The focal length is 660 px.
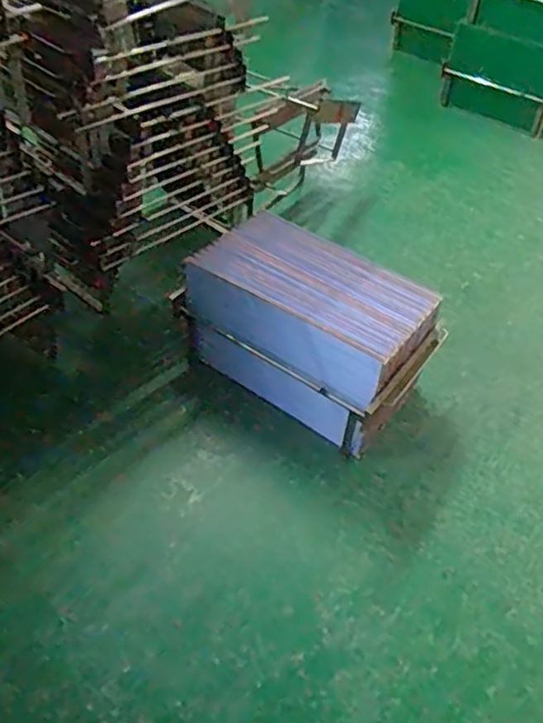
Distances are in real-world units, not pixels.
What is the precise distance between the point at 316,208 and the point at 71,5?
133.2 cm

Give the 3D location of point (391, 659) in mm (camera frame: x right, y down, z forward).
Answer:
(251, 618, 1398)

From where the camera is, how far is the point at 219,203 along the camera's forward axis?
217.2 centimetres

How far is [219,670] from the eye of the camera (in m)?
1.395

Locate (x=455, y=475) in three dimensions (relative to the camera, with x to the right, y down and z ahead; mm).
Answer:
(484, 298, 1733)

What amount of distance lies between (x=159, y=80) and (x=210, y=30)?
196 millimetres

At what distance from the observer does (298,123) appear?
2.245m

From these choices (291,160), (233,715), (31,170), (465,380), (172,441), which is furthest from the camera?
(291,160)

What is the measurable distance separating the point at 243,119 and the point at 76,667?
5.062 feet

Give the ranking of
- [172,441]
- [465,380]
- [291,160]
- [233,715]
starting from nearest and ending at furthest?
[233,715] → [172,441] → [465,380] → [291,160]

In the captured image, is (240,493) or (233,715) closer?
(233,715)

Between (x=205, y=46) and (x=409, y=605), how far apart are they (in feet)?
5.009

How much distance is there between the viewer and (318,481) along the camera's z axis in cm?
169.1

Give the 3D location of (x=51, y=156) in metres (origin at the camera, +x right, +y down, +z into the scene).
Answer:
(-0.532, -0.499, 1.592)

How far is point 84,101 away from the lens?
1605 mm

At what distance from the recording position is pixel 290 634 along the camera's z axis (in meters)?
1.443

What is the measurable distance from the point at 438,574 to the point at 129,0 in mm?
1547

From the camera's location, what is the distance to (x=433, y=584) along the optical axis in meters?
1.534

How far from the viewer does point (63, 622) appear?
1463mm

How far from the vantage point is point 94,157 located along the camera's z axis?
5.648 feet

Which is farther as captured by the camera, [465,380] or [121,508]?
[465,380]

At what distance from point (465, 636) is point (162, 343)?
1.071 m

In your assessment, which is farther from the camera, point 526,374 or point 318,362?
point 526,374
